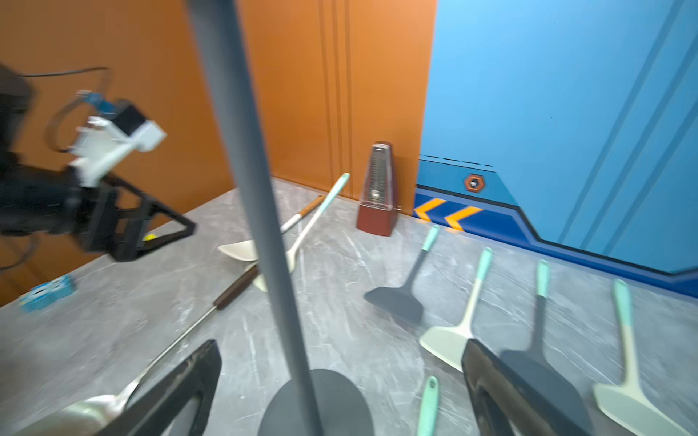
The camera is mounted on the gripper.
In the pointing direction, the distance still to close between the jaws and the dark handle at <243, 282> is 12.2 in.
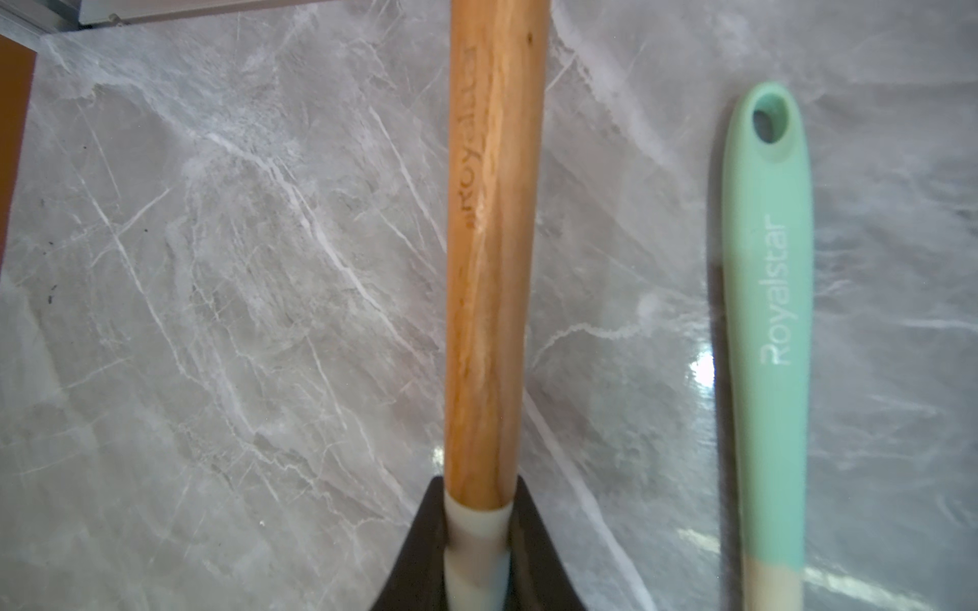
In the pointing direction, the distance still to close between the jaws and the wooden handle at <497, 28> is 0.5 in.
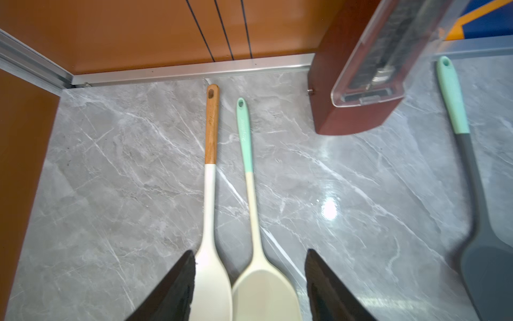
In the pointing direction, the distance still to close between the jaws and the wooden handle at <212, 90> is 9.5 in.
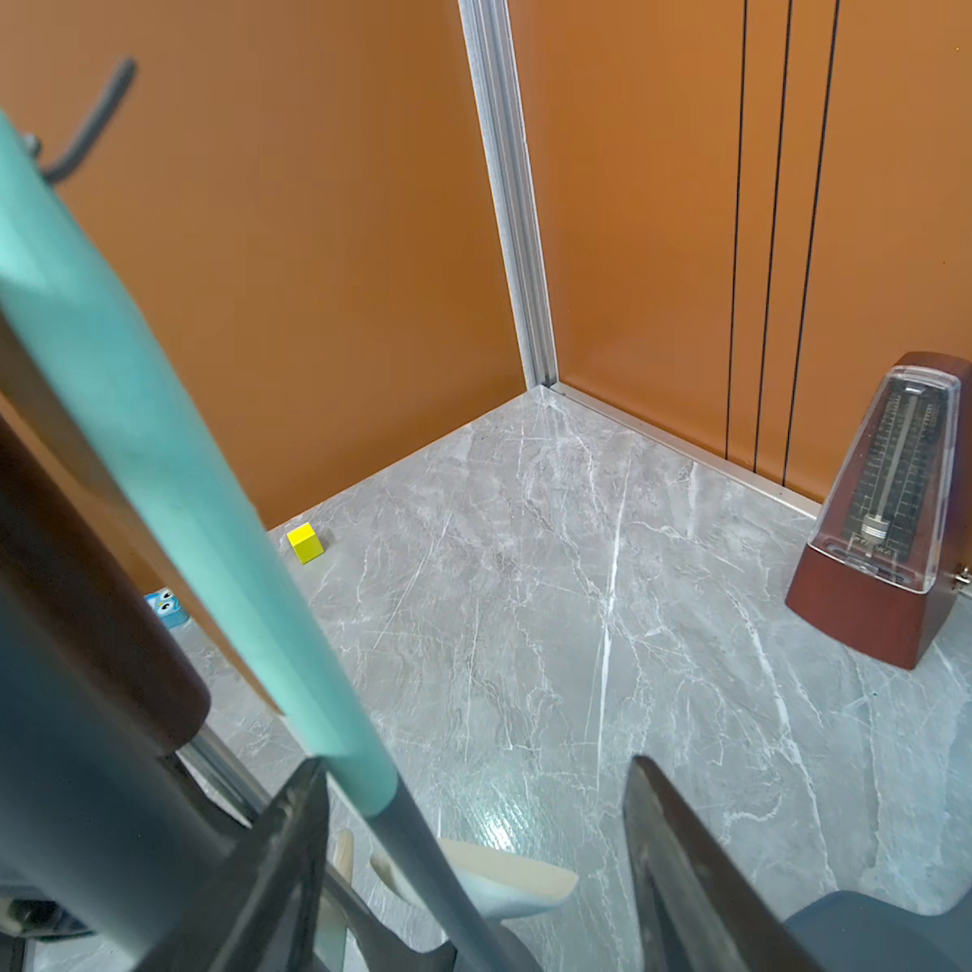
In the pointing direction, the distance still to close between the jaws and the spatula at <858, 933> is 3.6 in.
